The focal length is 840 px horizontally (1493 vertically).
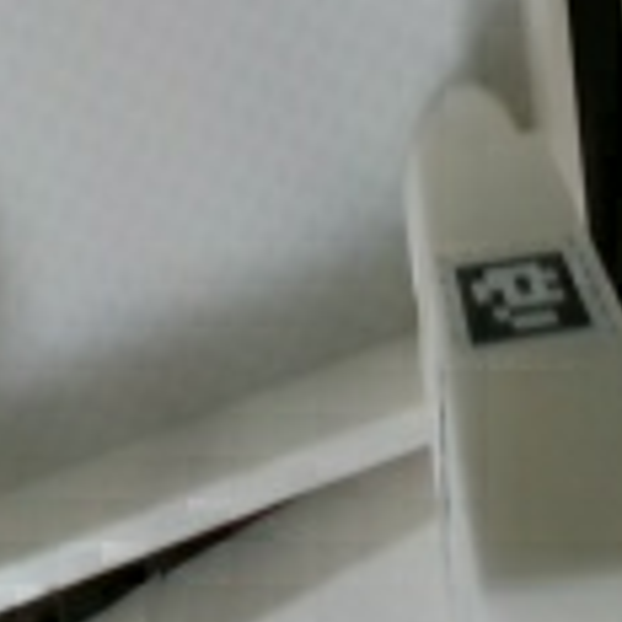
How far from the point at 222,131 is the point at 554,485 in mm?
132

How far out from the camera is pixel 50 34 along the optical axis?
220 millimetres

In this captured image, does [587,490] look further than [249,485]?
No

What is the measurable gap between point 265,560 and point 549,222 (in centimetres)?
10.2

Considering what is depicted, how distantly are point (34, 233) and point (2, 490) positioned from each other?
4.5cm

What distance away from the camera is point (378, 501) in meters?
0.222

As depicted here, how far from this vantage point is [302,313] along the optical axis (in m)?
0.234

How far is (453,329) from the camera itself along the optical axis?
140 mm

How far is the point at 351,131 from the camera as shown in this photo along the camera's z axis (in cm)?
22.2

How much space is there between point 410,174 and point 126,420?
8.9 cm

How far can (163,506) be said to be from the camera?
219mm

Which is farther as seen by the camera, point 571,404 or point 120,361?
point 120,361

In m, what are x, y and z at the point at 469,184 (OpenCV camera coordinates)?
(0.033, -0.015, 0.174)

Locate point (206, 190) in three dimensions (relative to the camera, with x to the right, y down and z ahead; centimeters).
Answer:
(-2.8, -1.8, 22.7)

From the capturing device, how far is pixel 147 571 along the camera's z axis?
249 mm

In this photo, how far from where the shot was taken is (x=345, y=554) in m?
0.221

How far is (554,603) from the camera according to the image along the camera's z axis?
100mm

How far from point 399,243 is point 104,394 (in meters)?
0.085

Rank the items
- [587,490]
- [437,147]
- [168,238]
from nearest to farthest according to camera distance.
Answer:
[587,490] < [437,147] < [168,238]

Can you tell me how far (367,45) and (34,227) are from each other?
0.092 m

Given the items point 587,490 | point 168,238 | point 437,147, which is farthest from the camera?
point 168,238

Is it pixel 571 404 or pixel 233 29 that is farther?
pixel 233 29

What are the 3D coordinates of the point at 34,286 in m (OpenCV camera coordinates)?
(-0.074, -0.004, 0.234)
